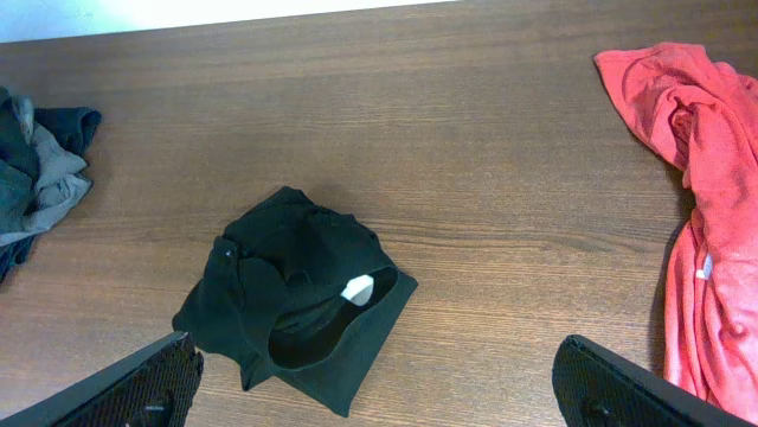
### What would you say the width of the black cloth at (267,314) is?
Approximately 197 millimeters

